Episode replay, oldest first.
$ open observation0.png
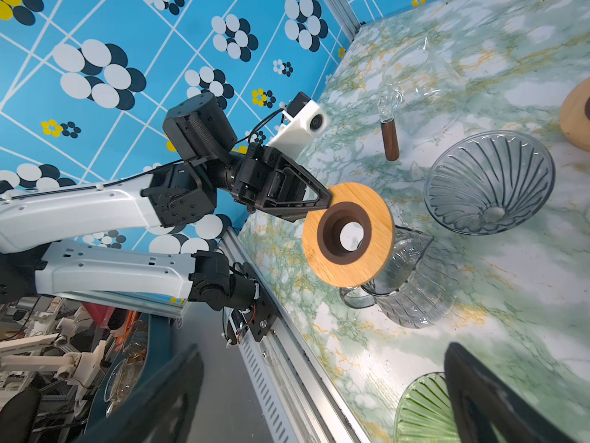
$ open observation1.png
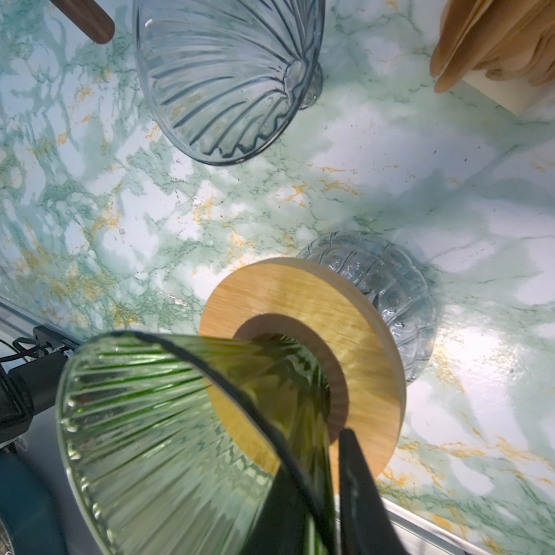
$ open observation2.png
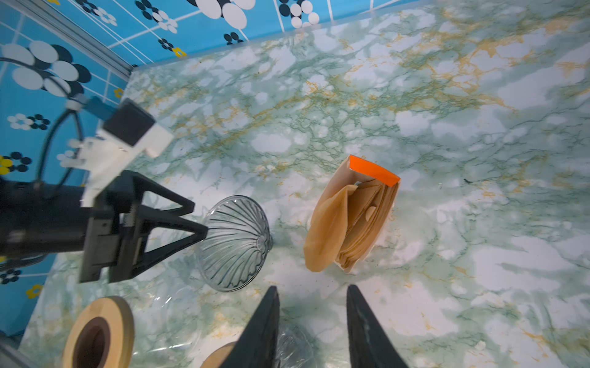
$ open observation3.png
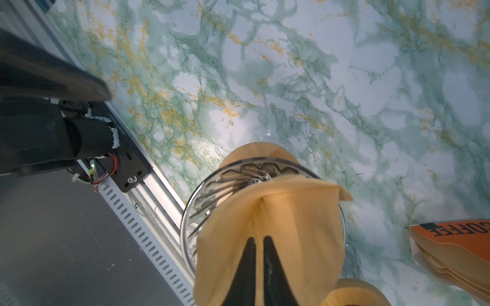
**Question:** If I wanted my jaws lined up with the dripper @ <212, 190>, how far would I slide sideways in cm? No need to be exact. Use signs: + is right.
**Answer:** -3

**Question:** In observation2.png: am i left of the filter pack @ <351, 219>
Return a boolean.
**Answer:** true

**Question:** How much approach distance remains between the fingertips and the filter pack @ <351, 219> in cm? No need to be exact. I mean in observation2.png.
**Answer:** 11

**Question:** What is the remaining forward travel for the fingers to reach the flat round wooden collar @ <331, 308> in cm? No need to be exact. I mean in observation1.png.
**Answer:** 3

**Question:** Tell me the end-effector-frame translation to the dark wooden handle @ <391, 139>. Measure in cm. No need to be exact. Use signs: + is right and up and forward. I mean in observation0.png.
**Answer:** 11, 1, 33

